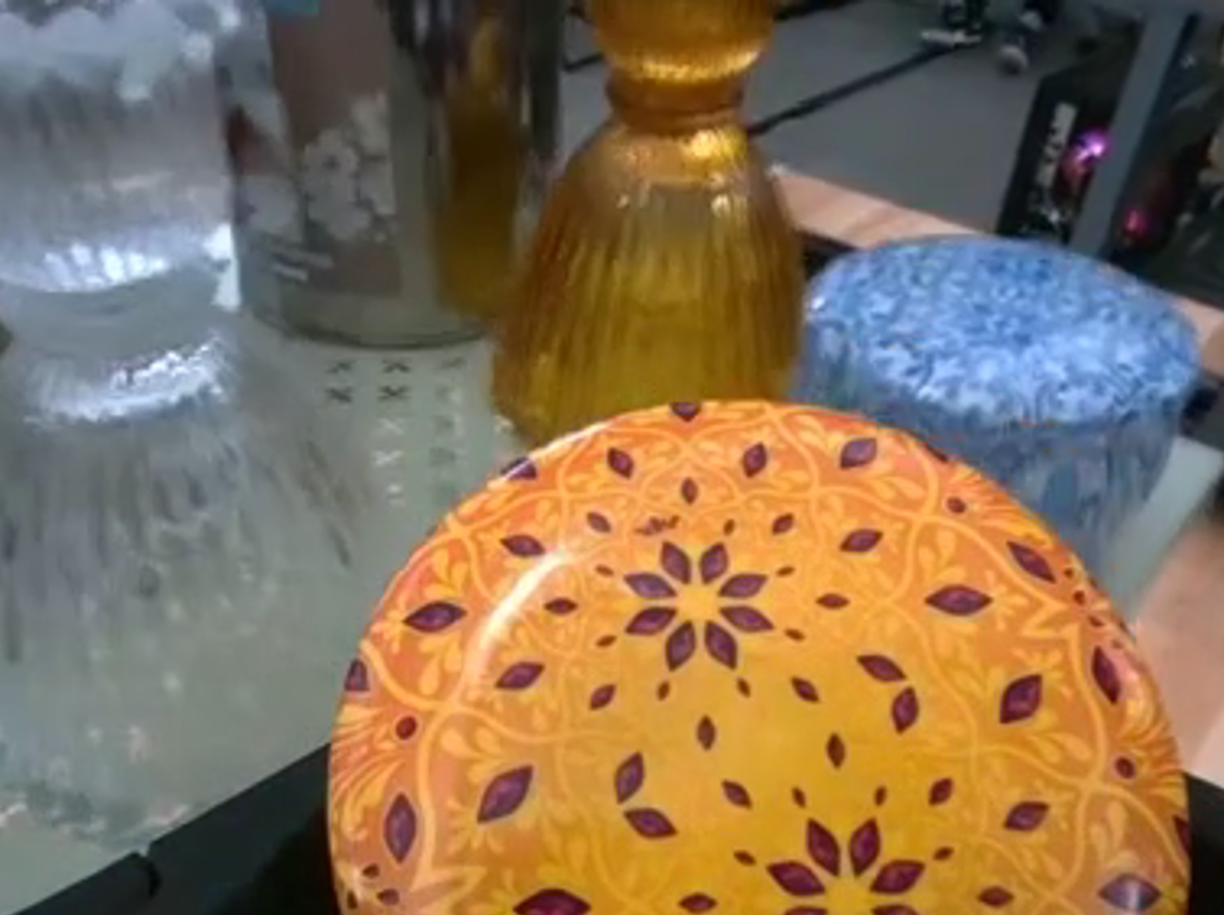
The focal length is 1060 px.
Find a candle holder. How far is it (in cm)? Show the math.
Position in the image: (650, 287)
Edge pixels: (540, 220), (787, 220)
Size in the image = 787 - 540 = 247 px
True size ~ 4.6 cm
Distance from the camera = focal length * true size / size in the image = 1060 * 4.6 / 247 = 19.7 cm
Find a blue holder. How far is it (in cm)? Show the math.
Position in the image: (1004, 352)
Edge pixels: (836, 261), (1167, 453)
Size in the image = sqrt((1167 - 836)**2 + (453 - 261)**2) = 383 px
True size ~ 6.1 cm
Distance from the camera = focal length * true size / size in the image = 1060 * 6.1 / 383 = 16.9 cm
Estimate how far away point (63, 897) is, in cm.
6.8
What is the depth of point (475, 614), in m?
0.075
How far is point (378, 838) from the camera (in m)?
0.070
